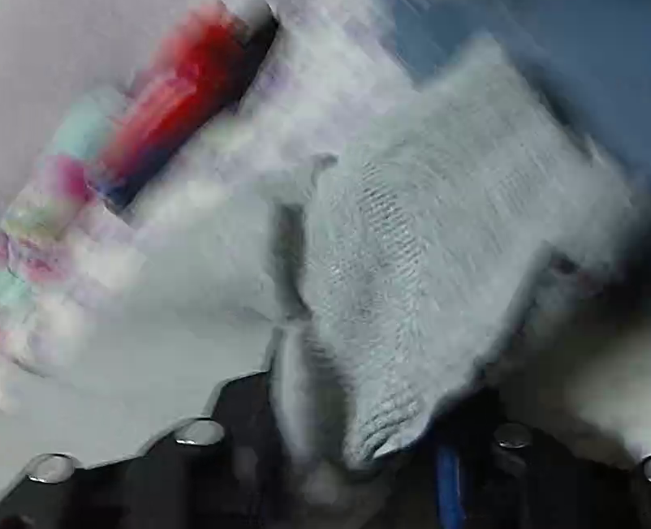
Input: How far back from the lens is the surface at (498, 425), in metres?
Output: Roughly 0.080 metres from the viewpoint.
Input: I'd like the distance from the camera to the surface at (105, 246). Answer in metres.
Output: Close to 0.531 metres.
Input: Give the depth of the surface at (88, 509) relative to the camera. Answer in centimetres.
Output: That's 6.9 centimetres.
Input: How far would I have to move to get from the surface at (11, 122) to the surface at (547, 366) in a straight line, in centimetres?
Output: Somewhere around 120.2 centimetres.
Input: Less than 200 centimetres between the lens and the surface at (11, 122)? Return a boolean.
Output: True
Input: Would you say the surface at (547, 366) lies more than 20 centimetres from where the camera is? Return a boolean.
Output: False
